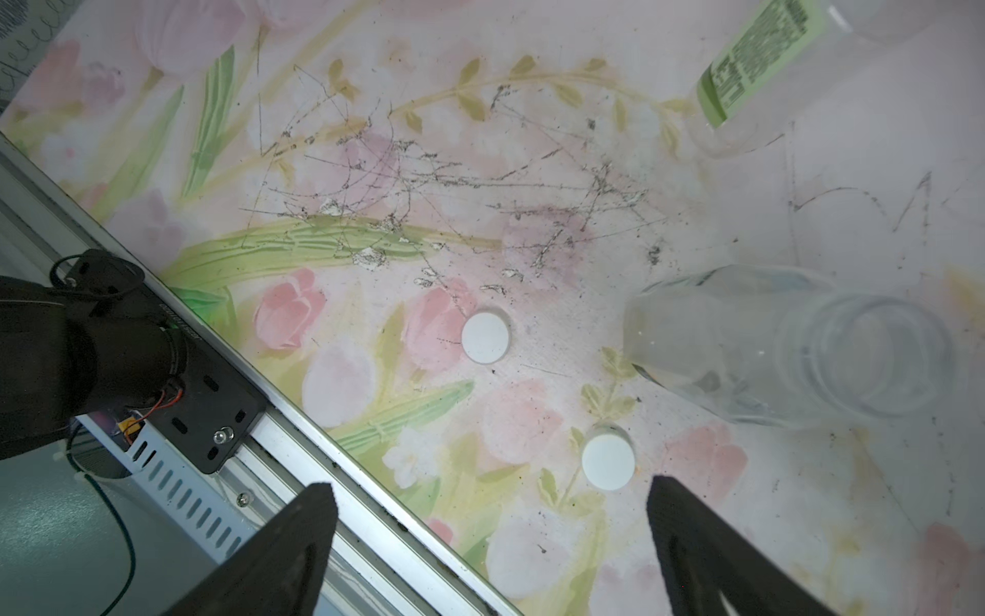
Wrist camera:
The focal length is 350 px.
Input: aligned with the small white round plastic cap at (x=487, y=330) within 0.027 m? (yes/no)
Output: No
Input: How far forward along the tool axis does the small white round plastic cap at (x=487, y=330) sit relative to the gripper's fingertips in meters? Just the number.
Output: 0.167
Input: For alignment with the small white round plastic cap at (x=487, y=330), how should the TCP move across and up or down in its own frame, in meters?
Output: 0.002 to the left; 0.051 down
